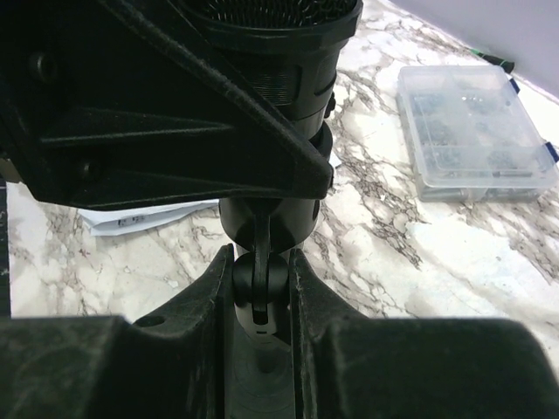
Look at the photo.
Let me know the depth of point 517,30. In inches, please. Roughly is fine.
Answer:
roughly 19 inches
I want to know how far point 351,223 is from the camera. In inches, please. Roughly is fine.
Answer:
roughly 15 inches
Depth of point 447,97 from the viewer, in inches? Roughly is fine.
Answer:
roughly 17 inches
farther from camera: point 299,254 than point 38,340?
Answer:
yes
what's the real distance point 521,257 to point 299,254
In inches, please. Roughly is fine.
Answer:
roughly 12 inches
